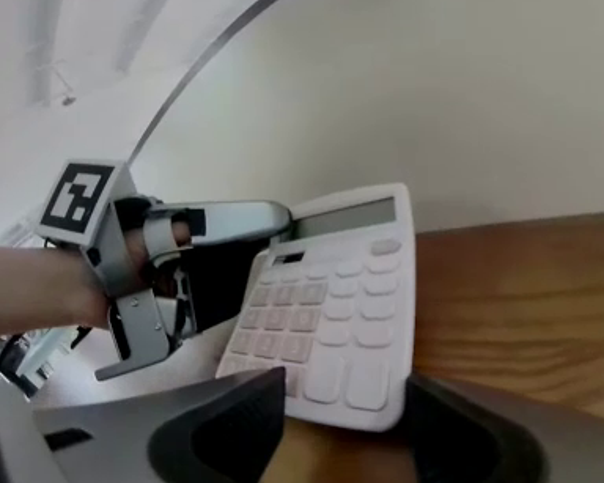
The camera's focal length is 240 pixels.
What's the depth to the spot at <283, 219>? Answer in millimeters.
178 mm
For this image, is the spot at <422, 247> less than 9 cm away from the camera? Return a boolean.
false
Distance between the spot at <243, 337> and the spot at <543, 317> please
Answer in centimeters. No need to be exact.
18 cm
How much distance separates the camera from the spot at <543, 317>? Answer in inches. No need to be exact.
3 in
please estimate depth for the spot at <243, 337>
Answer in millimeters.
145 mm
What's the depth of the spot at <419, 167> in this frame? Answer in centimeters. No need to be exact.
18 cm
